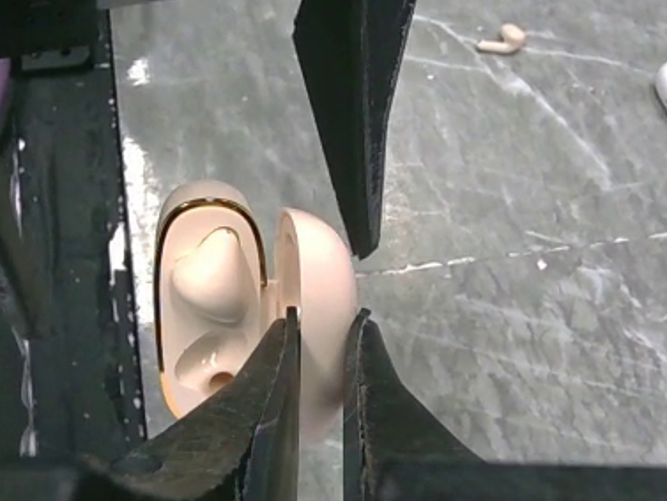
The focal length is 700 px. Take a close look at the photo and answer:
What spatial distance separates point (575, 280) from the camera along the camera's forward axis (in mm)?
441

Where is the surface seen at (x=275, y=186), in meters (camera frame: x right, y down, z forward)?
(-0.037, -0.040, 0.443)

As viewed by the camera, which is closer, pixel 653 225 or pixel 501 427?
pixel 501 427

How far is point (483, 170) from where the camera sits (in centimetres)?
45.1

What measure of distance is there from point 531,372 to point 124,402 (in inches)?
9.75

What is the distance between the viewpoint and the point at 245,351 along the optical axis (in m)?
0.154

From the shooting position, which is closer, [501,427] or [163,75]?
[501,427]

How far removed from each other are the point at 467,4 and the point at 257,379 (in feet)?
1.389

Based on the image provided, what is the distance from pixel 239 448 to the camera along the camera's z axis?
81 mm

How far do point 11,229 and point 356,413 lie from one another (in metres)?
0.115

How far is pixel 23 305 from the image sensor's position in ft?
0.559

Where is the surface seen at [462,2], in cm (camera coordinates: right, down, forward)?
(8.8, -16.9, 47.2)

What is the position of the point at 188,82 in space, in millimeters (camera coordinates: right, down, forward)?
(-94, -109, 453)

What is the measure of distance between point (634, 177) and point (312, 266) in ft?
1.250

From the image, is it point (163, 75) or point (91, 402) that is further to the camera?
point (163, 75)

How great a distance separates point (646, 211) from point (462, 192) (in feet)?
0.404

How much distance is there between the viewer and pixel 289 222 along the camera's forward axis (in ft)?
0.476

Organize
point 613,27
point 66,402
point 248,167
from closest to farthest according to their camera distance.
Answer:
point 66,402
point 248,167
point 613,27

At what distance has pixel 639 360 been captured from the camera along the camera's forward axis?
434 mm

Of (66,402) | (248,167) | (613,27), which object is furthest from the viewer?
(613,27)

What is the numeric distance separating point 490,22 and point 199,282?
1.286 feet

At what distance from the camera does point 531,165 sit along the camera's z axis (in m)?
0.454

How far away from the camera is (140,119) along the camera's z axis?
447 millimetres
